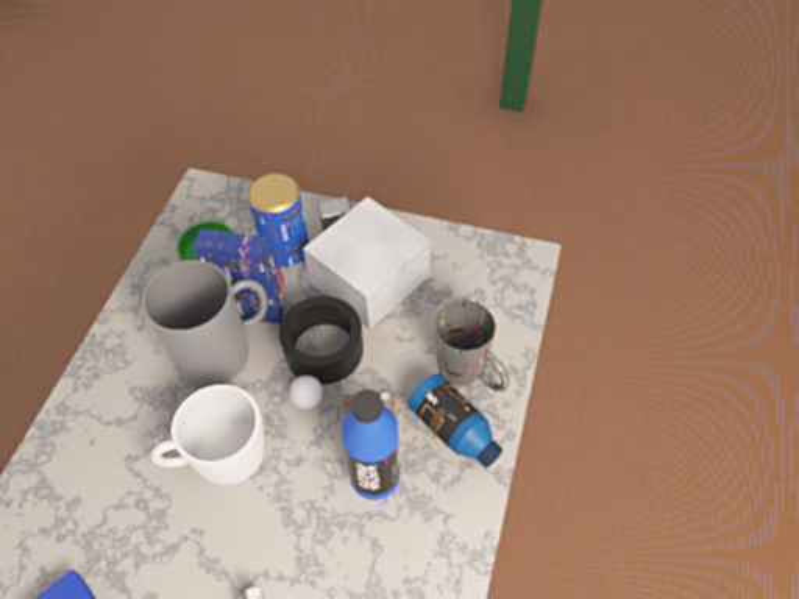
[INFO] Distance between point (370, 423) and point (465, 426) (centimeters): 15.7
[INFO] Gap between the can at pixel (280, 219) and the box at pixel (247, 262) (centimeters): 6.3
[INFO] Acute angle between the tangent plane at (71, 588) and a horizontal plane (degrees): 1
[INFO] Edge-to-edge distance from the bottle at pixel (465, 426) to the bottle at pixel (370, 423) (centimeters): 5.0
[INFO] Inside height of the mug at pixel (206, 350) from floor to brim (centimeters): 12.4
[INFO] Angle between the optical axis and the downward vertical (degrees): 35
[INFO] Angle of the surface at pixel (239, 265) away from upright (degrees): 0
